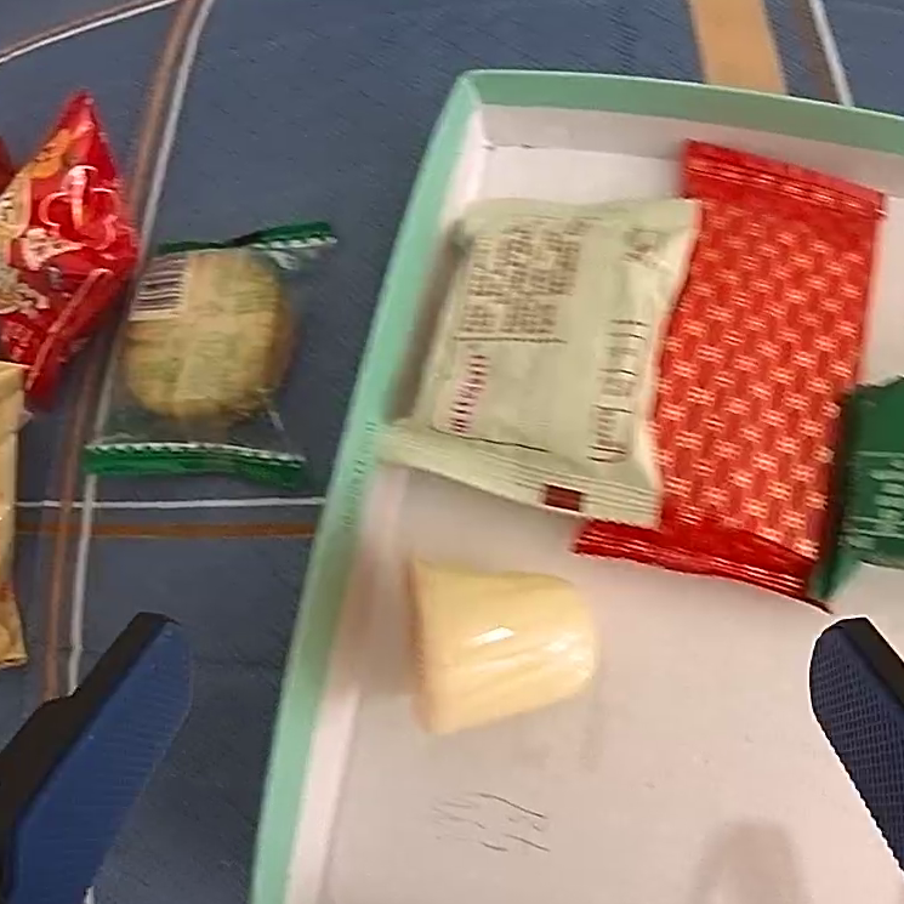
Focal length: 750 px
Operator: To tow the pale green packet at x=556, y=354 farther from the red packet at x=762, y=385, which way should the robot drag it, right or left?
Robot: left
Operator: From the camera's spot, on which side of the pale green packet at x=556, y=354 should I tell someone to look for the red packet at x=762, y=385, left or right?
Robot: right
